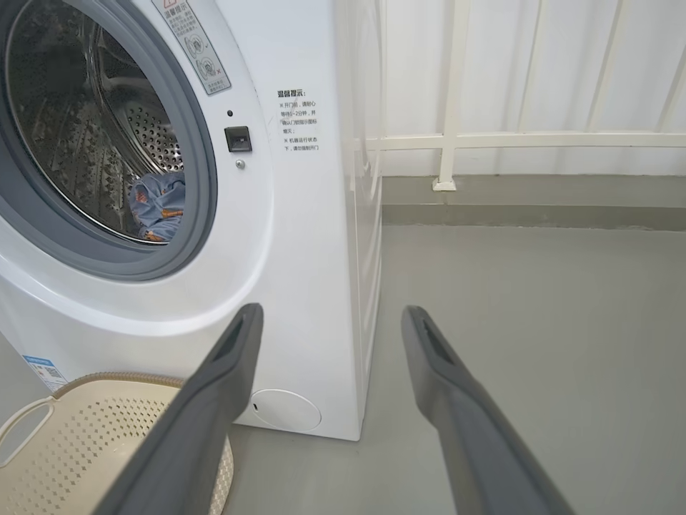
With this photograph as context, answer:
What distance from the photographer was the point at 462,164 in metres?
1.204

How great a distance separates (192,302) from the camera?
428mm

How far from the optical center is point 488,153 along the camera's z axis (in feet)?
3.870

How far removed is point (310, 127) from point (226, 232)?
0.154m

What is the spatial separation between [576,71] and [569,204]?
1.177 ft

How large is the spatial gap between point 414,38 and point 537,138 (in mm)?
455

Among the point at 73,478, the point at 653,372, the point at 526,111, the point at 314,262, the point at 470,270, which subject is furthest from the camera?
the point at 526,111

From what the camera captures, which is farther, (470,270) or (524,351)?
(470,270)

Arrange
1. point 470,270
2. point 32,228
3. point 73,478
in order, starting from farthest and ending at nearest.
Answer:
point 470,270 → point 73,478 → point 32,228

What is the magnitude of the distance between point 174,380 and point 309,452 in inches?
8.99

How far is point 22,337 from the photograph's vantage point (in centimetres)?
50.9

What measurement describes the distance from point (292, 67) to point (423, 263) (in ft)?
2.415

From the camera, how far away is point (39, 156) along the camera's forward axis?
452 mm

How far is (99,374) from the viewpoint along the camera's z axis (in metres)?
0.493

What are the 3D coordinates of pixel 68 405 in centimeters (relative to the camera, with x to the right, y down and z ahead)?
(-40.5, 22.0, 48.1)

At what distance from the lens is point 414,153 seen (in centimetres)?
117.9

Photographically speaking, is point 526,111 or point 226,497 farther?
point 526,111

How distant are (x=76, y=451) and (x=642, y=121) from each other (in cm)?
150.9

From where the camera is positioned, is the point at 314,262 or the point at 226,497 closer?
the point at 314,262

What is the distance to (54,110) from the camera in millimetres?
556

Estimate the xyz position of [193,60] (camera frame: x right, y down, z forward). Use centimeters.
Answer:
(-12.2, -16.2, 27.7)

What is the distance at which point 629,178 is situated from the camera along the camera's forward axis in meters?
1.128

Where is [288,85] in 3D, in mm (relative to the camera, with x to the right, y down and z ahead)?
(-41, -130, 262)
